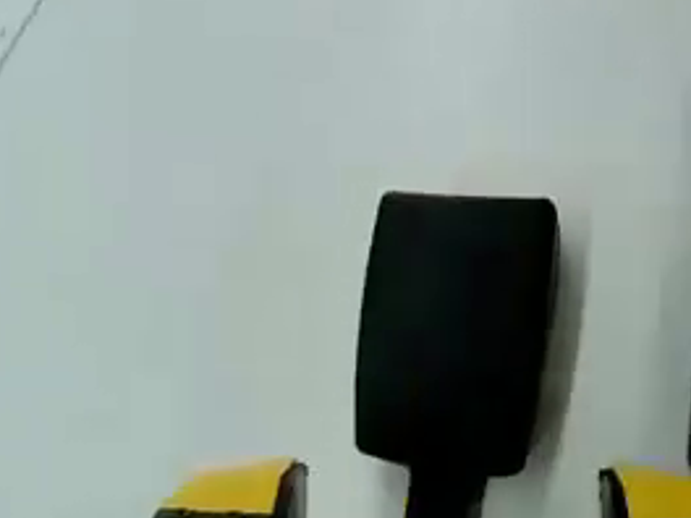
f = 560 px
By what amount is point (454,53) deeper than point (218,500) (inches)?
4.4 inches
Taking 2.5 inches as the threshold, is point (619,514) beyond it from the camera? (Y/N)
Y
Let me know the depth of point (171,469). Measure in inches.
7.4 inches
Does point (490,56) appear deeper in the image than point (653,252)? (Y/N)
Y
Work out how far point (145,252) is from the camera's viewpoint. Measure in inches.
8.9 inches
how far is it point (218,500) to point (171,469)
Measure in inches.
4.2 inches
